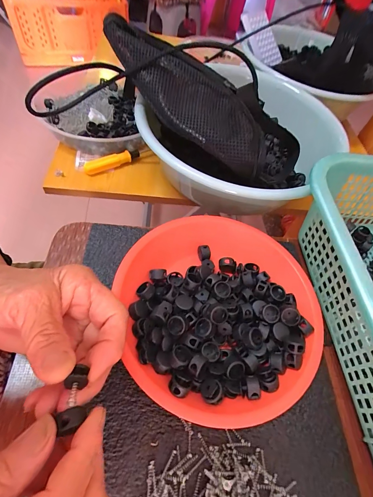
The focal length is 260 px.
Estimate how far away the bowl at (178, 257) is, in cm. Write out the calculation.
Endpoints: (112, 291), (315, 291)
Physical span ≈ 19.7 cm
Span in the image = 315 - 112 = 203 px
Distance from the camera = focal length · physical span / span in the image = 260 · 19.7 / 203 = 25.2 cm
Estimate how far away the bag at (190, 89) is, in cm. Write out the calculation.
Endpoints: (103, 20), (296, 164)
Physical span ≈ 32.6 cm
Span in the image = √((296 - 103)² + (164 - 20)²) = 241 px
Distance from the camera = focal length · physical span / span in the image = 260 · 32.6 / 241 = 35.2 cm
